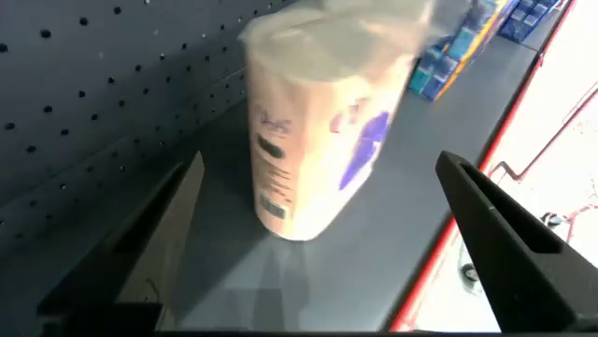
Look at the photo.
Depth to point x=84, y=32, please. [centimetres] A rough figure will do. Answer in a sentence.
The camera sees point x=84, y=32 at a depth of 23cm.
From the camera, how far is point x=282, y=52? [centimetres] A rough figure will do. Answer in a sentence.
Along the camera's viewing axis, point x=282, y=52 is 16cm out.
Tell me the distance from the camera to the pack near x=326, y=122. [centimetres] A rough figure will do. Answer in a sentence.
From the viewpoint of this photo, the pack near x=326, y=122 is 18cm away.
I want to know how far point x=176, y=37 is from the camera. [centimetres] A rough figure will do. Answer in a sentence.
The distance from the camera to point x=176, y=37 comes out to 29cm.
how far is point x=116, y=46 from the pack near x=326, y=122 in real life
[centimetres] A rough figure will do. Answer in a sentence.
Point x=116, y=46 lies at a distance from the pack near x=326, y=122 of about 20cm.
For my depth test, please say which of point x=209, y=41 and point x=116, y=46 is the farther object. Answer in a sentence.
Of point x=209, y=41 and point x=116, y=46, the more remote from the camera is point x=209, y=41.
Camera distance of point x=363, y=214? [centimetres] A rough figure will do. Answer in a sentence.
In this image, the depth of point x=363, y=214 is roughly 34cm.
